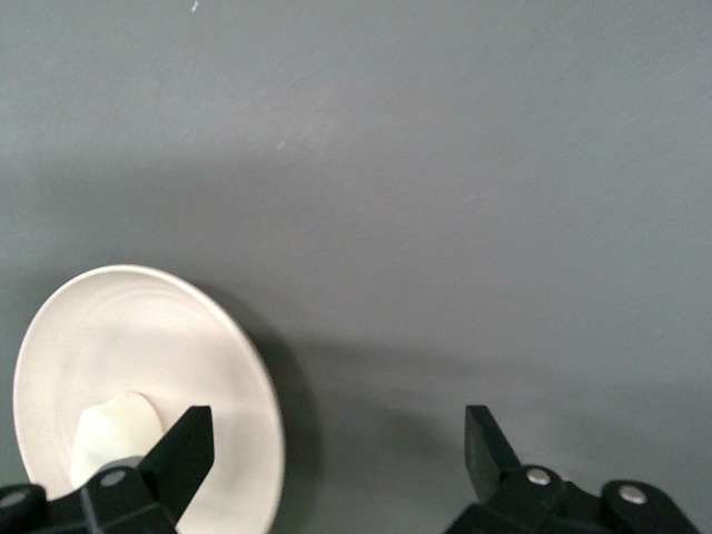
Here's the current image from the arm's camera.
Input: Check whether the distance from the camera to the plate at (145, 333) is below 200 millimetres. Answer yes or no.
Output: no
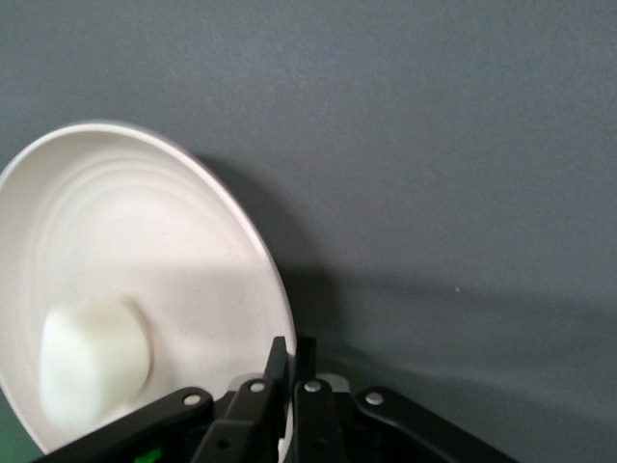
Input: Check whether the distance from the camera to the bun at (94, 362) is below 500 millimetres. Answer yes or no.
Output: yes
